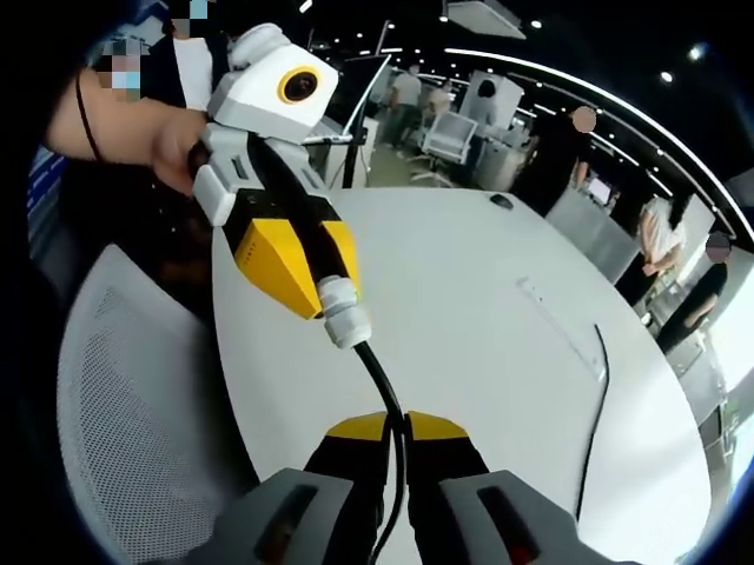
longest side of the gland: 3 cm
